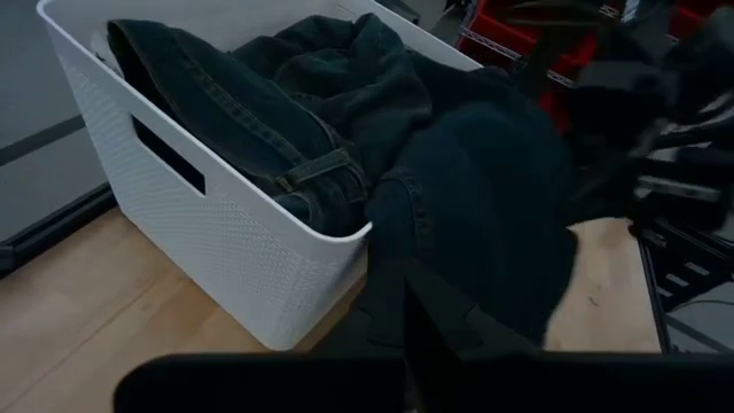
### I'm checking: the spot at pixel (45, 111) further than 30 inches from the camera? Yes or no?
yes

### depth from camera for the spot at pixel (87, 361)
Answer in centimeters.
Somewhere near 31.9 centimeters.

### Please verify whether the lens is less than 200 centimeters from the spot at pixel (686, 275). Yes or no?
yes

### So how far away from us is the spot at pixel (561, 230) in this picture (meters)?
0.297 meters from the camera.

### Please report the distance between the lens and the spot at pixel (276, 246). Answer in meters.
That's 0.239 meters.

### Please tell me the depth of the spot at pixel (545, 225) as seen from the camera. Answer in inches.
I'd estimate 11.5 inches.

